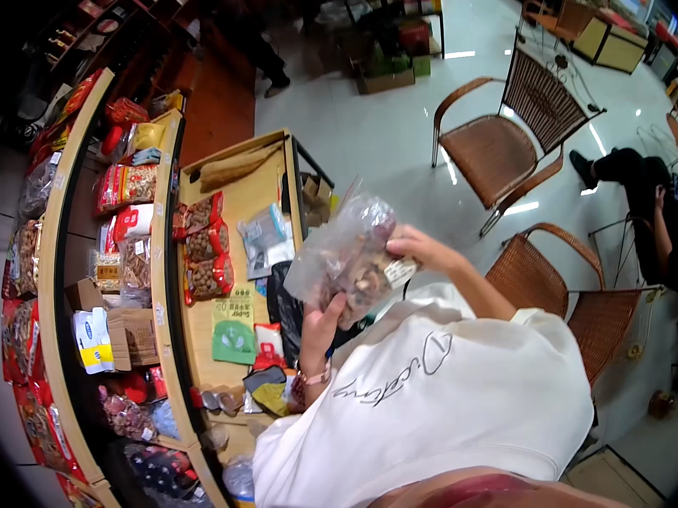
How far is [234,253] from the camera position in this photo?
1049mm

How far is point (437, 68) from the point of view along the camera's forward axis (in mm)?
1623

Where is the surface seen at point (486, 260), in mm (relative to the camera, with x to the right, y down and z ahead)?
(818, 36, 1278)

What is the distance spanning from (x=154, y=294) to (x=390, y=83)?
6.082 ft

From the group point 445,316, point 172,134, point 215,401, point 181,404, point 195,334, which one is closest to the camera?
point 445,316

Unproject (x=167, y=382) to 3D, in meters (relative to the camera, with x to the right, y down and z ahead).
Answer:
(-0.503, 0.368, 0.561)

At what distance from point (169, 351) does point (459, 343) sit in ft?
2.447

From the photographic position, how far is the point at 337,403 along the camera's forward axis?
291mm

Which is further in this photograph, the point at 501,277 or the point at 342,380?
the point at 501,277

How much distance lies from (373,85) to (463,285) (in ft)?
5.842

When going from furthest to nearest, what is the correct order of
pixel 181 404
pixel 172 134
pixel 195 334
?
pixel 195 334 → pixel 172 134 → pixel 181 404

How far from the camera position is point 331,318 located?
0.335 m

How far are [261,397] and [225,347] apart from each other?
287 millimetres

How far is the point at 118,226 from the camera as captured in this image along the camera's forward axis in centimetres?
62.6

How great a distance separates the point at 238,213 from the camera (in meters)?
1.105

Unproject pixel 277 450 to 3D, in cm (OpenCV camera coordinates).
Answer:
(-8.7, 26.2, 26.9)

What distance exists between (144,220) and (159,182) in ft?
0.450

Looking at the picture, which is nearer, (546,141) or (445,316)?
(445,316)

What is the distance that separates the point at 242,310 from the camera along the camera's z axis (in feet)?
3.219

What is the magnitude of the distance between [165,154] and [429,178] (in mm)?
1374

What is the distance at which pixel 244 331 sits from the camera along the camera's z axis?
3.153 feet

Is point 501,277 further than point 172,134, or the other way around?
point 501,277

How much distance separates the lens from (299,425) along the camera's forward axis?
30.2cm
